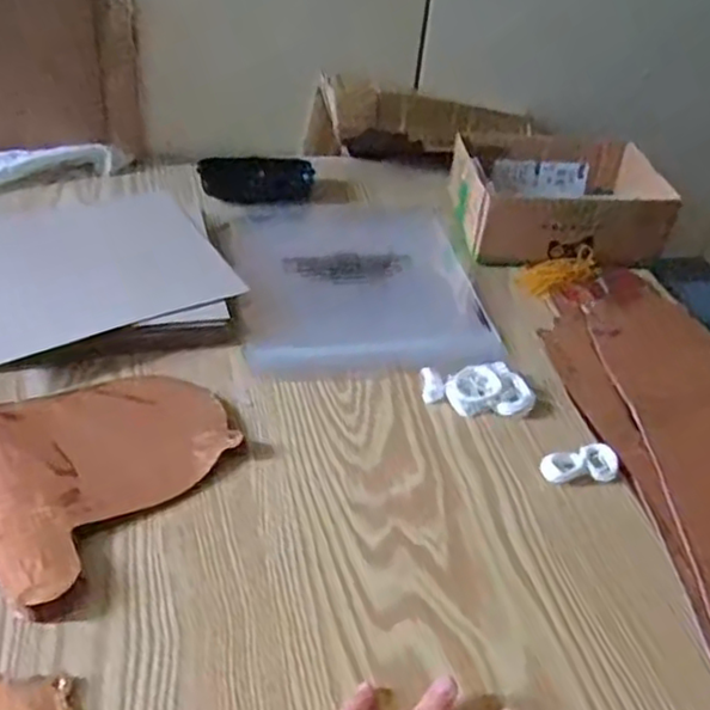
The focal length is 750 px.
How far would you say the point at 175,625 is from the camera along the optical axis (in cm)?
40.4

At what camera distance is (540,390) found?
57.1 cm

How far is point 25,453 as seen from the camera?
0.471m

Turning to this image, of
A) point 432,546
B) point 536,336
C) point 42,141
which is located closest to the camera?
point 432,546

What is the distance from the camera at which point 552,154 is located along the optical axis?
0.783 meters

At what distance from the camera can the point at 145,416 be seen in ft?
1.665

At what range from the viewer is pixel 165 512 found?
45.7cm

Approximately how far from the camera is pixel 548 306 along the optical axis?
643 millimetres

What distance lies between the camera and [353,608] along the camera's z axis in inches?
16.51

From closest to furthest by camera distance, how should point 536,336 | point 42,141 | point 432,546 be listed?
point 432,546, point 536,336, point 42,141

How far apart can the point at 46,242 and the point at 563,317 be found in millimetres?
440

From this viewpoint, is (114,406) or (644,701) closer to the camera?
(644,701)

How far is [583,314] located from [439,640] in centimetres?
32.9

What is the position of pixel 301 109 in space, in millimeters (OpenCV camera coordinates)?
(-58, -267, 818)

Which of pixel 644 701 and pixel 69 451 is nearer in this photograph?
pixel 644 701

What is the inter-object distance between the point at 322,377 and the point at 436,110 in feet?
1.214

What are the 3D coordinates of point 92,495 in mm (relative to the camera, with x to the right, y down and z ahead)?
(-158, 85, 454)

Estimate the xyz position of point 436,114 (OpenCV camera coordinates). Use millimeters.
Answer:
(86, -253, 790)

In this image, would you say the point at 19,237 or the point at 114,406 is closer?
the point at 114,406

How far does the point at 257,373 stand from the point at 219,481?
10.2cm

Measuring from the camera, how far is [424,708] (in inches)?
14.41

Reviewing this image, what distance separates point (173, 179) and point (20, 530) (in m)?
0.427

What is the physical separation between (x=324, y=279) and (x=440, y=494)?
0.242 m
